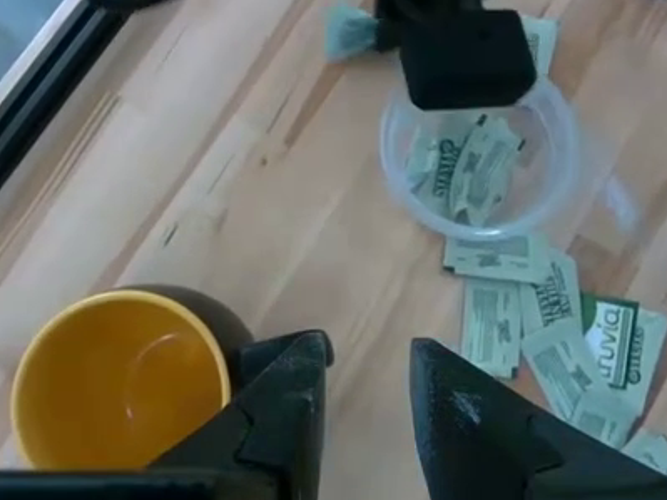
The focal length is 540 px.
camera-to-yellow-lined mug located at (121, 383) distance (cm) = 28
the spot at pixel (397, 336) compared to the spot at pixel (236, 432), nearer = spot at pixel (236, 432)
